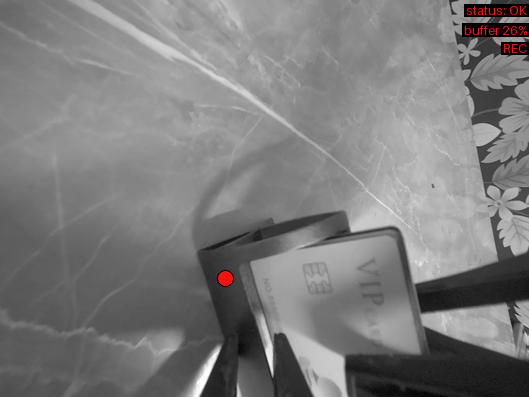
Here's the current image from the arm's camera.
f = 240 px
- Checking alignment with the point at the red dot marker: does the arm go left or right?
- I'm going with left.
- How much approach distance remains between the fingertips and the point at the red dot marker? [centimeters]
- Close to 1.2 cm.
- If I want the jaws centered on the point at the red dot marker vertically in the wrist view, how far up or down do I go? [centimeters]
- Target offset 2.4 cm up.
